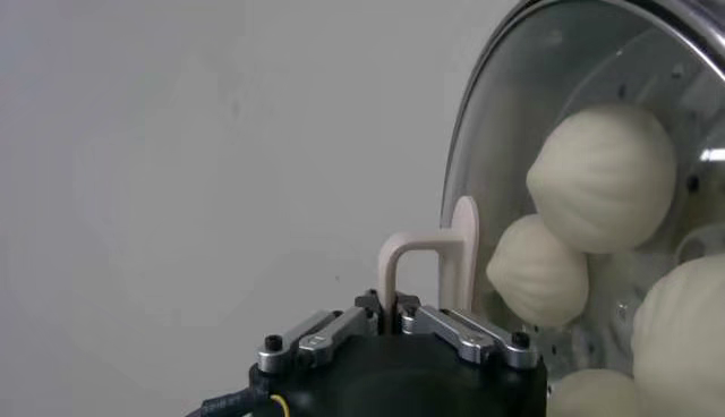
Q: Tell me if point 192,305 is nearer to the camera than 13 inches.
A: No.
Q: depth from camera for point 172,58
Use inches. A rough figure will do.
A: 19 inches.
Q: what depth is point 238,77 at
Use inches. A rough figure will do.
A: 19 inches.
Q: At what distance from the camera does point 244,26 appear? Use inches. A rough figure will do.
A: 19 inches.
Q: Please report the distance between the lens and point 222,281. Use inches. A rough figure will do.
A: 21 inches.
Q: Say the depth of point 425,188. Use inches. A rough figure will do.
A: 20 inches.
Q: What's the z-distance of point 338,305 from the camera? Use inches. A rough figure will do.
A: 21 inches.
